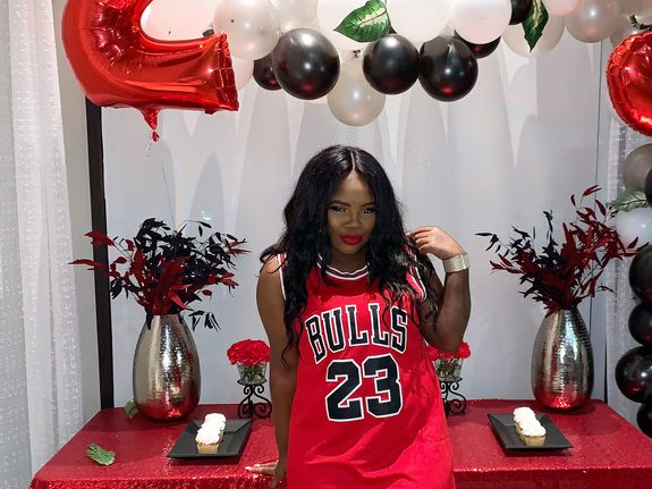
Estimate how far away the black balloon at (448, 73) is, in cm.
226.2
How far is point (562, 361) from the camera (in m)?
2.63
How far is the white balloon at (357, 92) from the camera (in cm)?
238.9
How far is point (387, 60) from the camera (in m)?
2.23
